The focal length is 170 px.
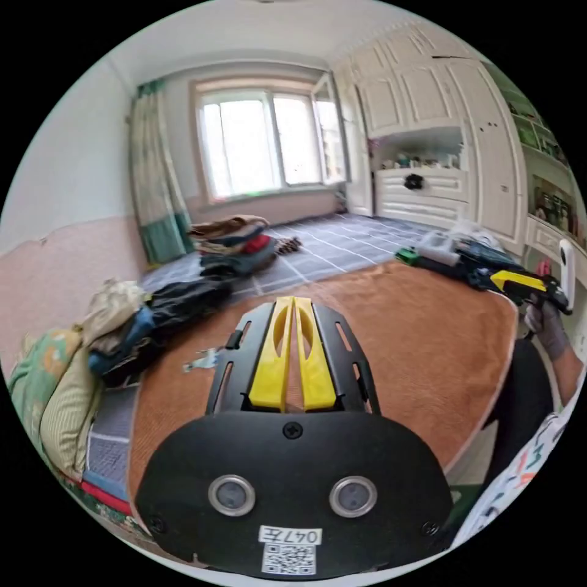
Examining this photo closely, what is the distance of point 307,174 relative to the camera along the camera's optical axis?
2.613 m

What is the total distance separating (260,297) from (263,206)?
2103mm

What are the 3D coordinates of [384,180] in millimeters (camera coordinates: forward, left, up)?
(1771, -1180, 1553)

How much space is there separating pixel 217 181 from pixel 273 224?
3.718ft

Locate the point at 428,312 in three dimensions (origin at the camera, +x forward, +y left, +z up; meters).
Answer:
(0.528, -0.498, -0.052)

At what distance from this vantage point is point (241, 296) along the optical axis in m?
0.784

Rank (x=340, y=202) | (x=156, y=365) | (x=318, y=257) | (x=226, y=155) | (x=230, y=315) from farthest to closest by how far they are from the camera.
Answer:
(x=340, y=202), (x=226, y=155), (x=318, y=257), (x=230, y=315), (x=156, y=365)

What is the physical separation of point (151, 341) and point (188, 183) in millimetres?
2346

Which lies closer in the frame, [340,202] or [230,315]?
[230,315]

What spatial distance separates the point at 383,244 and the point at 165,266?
2.299m

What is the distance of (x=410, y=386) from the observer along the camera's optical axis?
32.0 cm

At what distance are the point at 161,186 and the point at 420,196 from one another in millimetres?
3020

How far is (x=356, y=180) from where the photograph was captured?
2108 mm

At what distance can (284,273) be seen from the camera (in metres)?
0.973

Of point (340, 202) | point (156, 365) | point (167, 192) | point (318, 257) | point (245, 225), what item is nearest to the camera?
point (156, 365)

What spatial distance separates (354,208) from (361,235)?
46.88 inches

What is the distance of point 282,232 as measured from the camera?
2.084 metres

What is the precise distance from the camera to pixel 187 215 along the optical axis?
5.991ft

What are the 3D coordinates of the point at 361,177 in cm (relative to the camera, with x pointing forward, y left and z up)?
(200.3, -94.2, 173.3)

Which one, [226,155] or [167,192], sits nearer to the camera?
[167,192]

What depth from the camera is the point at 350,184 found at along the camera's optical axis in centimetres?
226.8

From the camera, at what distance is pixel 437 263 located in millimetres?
782
